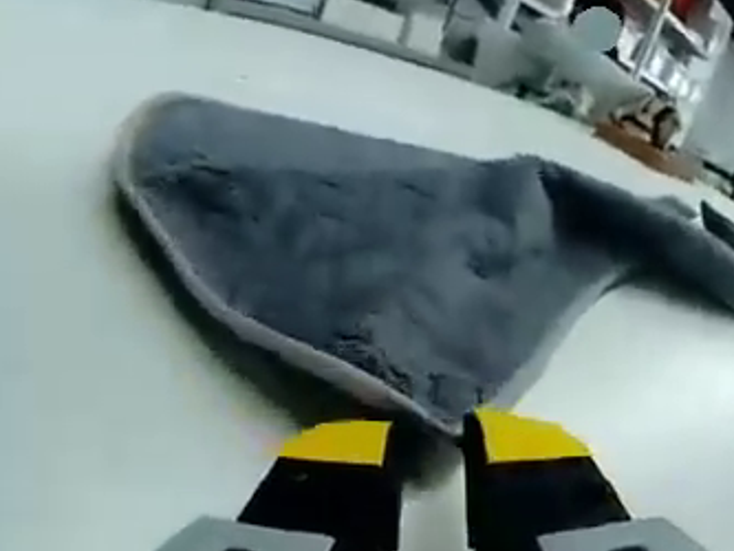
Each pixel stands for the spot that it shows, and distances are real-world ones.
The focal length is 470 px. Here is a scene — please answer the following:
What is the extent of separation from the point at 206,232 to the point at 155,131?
8.9 cm

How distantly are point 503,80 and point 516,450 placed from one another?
1.760m

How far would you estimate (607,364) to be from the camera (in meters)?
0.201

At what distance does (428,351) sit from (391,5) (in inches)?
116.50

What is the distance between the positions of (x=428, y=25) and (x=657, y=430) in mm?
2693

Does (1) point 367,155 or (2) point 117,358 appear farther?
(1) point 367,155

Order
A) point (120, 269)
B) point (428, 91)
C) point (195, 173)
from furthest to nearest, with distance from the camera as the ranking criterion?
point (428, 91), point (195, 173), point (120, 269)

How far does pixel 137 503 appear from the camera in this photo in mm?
91

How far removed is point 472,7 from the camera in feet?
8.992

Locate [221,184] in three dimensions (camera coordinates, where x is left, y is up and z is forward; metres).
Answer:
(0.065, 0.038, 0.196)

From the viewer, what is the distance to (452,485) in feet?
0.403

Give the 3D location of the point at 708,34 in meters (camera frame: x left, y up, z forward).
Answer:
(-3.482, 2.396, 3.363)

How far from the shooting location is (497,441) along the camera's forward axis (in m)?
0.098

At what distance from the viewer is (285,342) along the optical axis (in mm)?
140

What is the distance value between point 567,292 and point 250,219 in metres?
0.164

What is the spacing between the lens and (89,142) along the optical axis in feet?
0.720

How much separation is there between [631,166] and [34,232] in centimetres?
111.6

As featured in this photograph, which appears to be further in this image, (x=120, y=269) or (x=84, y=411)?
(x=120, y=269)

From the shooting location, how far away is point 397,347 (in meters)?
0.161

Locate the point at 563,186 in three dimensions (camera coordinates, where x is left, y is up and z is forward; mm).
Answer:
(-121, 54, 267)

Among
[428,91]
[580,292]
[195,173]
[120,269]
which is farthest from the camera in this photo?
[428,91]

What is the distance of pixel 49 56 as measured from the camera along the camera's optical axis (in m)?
0.312
